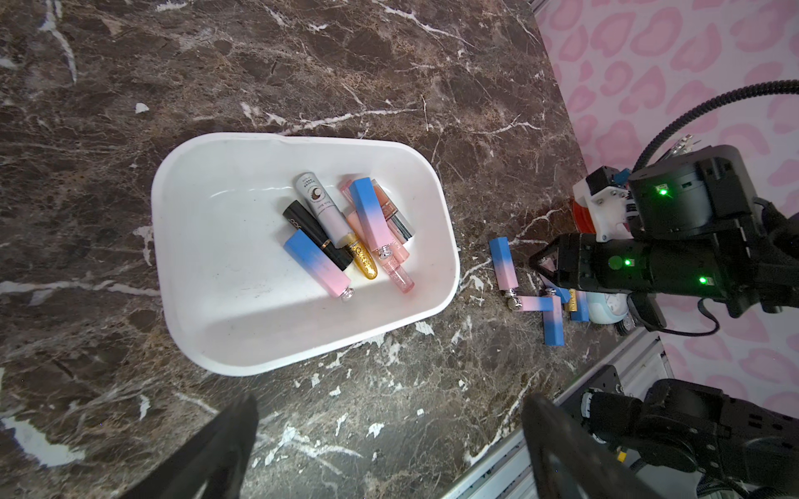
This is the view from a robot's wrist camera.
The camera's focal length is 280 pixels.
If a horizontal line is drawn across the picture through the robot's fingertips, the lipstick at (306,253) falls above it.
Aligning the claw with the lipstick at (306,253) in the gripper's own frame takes 7.8 centimetres to the left and 3.5 centimetres down.
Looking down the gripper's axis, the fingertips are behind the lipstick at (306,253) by 17.0 centimetres.
